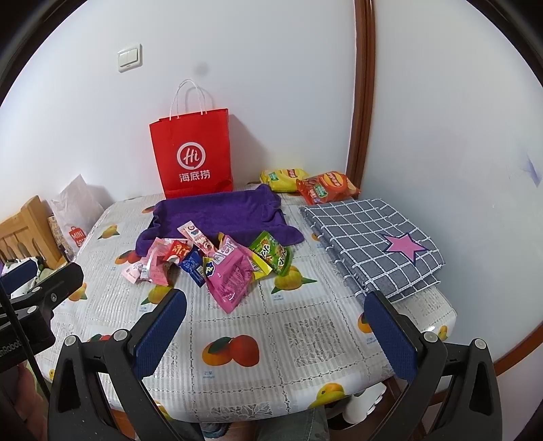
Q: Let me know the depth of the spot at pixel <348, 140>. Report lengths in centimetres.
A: around 74.1 cm
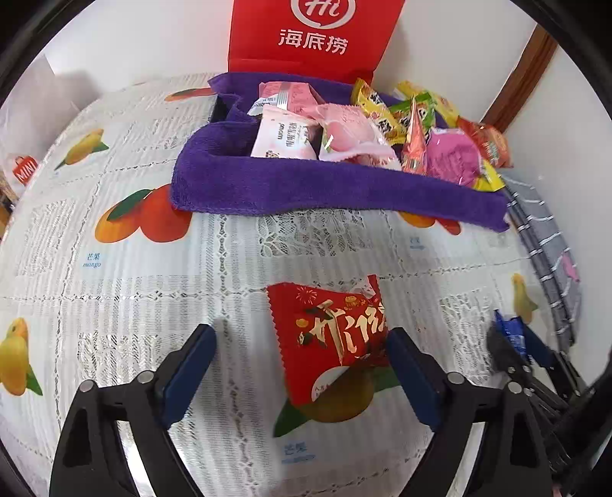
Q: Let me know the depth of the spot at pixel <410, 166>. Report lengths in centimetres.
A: around 18.8 cm
